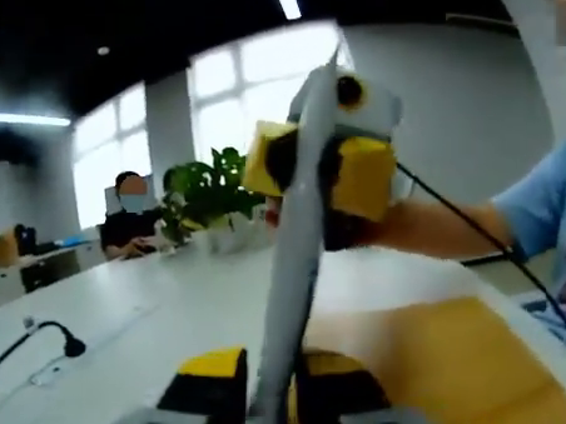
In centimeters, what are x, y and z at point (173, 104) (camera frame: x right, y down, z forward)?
(-129.9, -132.6, 278.0)

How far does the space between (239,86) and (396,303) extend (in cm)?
278.6

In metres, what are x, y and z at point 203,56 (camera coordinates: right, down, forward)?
(-0.926, -1.892, 2.653)

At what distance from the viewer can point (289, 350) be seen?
85 millimetres

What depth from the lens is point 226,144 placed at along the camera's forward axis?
8.816ft

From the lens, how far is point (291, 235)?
0.09 m

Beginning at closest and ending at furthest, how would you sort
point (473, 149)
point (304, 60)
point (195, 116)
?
point (473, 149), point (304, 60), point (195, 116)

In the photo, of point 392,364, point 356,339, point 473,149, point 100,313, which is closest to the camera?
point 392,364

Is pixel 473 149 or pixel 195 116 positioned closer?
pixel 473 149

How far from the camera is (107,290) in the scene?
520mm

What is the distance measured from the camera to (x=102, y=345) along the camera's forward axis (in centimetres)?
26.6

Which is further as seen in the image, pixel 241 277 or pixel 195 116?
pixel 195 116

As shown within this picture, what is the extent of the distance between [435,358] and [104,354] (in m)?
0.37

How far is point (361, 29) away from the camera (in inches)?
85.06

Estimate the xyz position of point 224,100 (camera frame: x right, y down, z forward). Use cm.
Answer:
(-62.3, -123.1, 264.1)

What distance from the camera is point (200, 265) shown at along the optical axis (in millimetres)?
695

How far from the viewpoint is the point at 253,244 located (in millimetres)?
874

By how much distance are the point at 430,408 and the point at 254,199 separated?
80.3 cm

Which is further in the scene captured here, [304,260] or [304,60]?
[304,60]

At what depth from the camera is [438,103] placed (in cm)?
203.7

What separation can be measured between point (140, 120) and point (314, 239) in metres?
3.64

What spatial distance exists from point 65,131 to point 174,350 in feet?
16.73

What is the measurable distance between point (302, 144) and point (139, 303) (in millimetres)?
490
